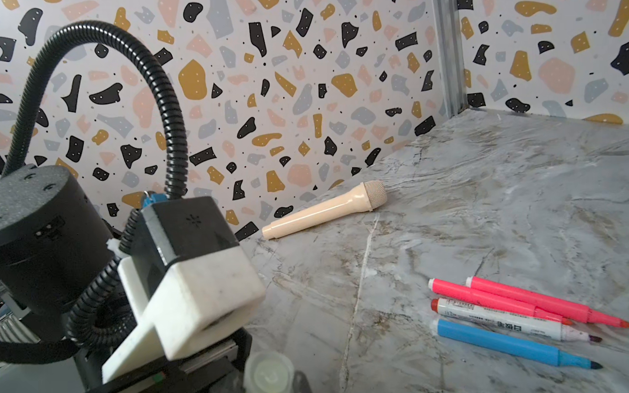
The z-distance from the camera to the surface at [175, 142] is 132 millimetres.
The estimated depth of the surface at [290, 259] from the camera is 530 millimetres.
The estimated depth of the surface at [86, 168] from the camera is 533 millimetres.
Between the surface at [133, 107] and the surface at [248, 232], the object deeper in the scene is the surface at [248, 232].
